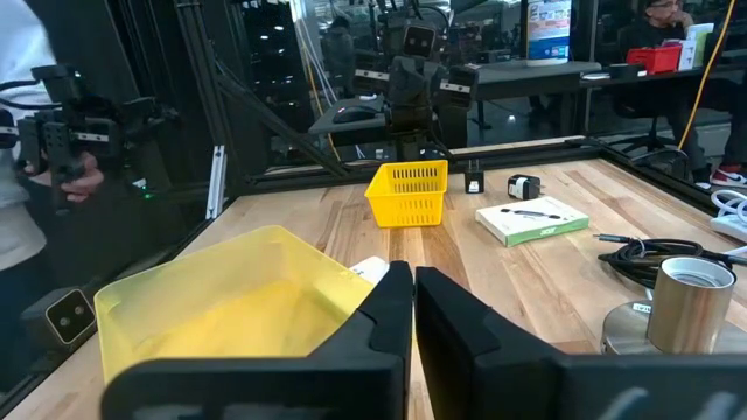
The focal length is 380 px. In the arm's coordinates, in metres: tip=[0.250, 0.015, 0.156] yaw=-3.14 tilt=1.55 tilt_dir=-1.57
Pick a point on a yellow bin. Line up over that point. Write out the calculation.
Yellow bin: pixel (409, 210)
Going straight down, the gripper lands: below the picture
Gap right in the picture ≈ 0.011 m
Gap up in the picture ≈ 0.414 m
Picture right, in the arm's axes = (cos(yaw), sin(yaw)) = (cos(-3.14), sin(-3.14)) = (-1.000, -0.002)
Picture up, in the arm's axes = (-sin(yaw), cos(yaw)) = (0.002, -1.000)
Move = gap right * picture right + gap up * picture up = 0.011 * (-1.000, -0.002) + 0.414 * (0.002, -1.000) = (-0.010, -0.414) m
New position = tip + move = (0.250, 0.015) + (-0.010, -0.414) = (0.240, -0.399) m
Distance to move = sqrt((-0.010)^2 + (-0.414)^2) = 0.414 m
Lined up before moving (within 0.02 m)? 0.414 >= 0.02, so no
